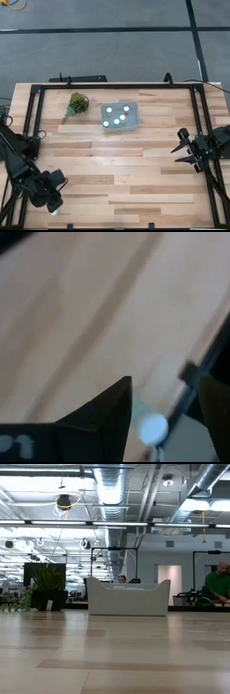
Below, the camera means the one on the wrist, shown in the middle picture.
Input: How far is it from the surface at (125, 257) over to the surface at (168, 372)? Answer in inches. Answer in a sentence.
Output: The estimated distance from the surface at (168, 372) to the surface at (125, 257) is 5.4 inches.
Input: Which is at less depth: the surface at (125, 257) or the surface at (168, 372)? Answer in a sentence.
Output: The nearer to the camera, of the surface at (125, 257) and the surface at (168, 372), is the surface at (125, 257).
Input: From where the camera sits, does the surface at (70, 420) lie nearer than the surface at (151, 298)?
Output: yep
